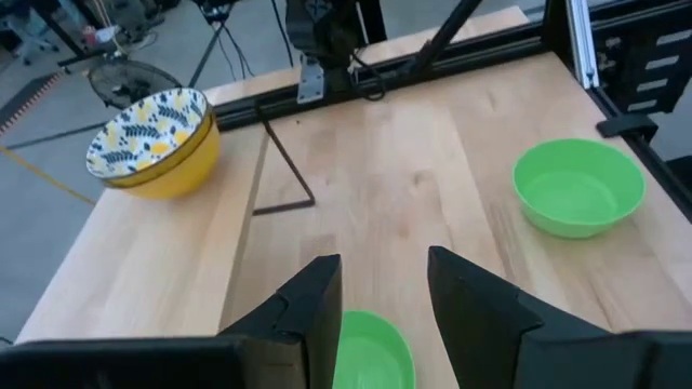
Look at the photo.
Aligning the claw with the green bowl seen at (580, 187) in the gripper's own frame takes 25 cm to the right and 7 cm down.
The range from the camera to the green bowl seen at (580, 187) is 39 cm.
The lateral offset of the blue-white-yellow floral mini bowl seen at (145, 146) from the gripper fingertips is 22 cm to the left.
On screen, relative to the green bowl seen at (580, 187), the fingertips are lower.
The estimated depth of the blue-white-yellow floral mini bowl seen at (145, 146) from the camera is 36 cm.
